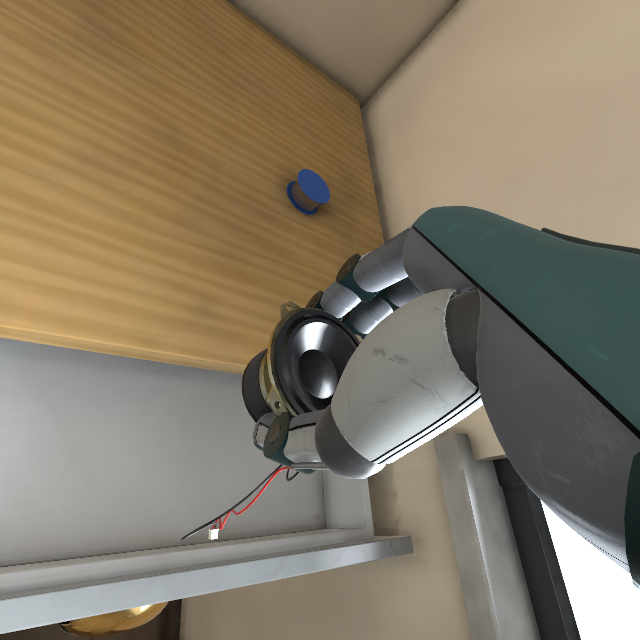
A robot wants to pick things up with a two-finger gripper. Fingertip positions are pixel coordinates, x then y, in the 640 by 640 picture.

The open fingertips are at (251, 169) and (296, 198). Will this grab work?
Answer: No

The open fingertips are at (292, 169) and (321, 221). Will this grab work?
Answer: Yes

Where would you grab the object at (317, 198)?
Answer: [[285, 174], [324, 215]]

